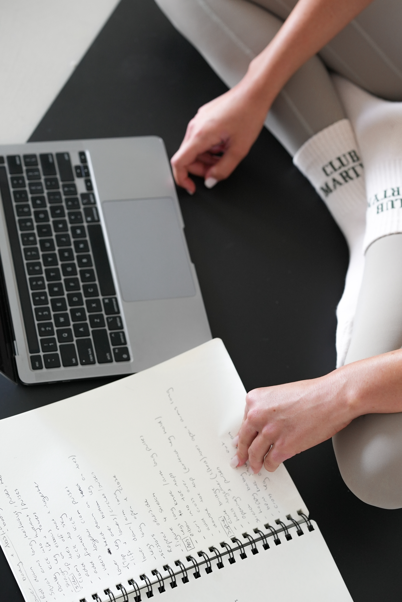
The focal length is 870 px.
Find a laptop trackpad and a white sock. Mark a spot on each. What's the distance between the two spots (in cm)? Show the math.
Laptop trackpad: at (148, 249), depth ~ 99.1 cm
White sock: at (343, 207), depth ~ 104.6 cm
Gap across the image ~ 23.7 cm
Depth gap = 104.6 - 99.1 = 5.5 cm
Distance = sqrt(gap across the image**2 + depth gap**2) = sqrt(23.7**2 + 5.5**2) = 24.3 cm
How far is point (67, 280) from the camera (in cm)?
95.1
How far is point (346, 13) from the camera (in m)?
1.00
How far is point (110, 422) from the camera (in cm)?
88.7
